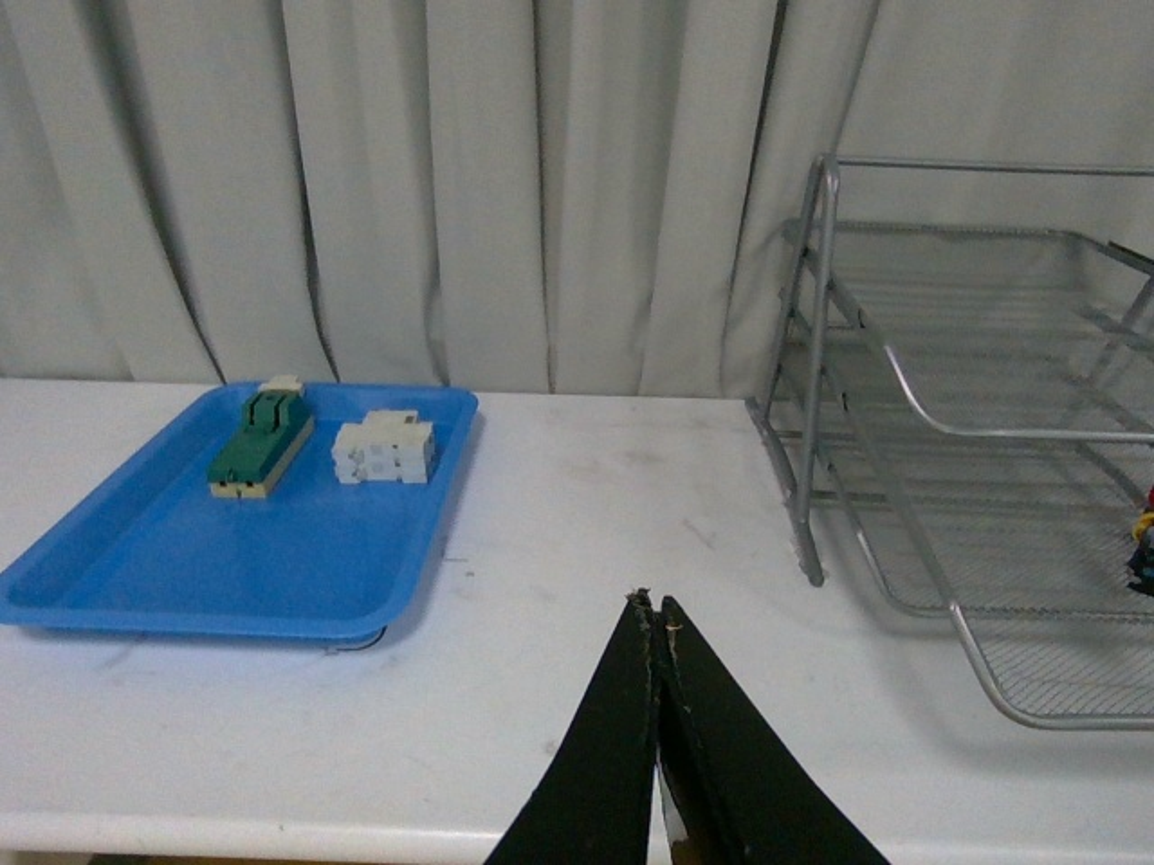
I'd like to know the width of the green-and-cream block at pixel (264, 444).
55 millimeters
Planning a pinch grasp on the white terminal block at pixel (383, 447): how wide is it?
82 millimeters
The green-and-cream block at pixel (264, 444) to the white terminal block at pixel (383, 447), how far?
105 millimeters
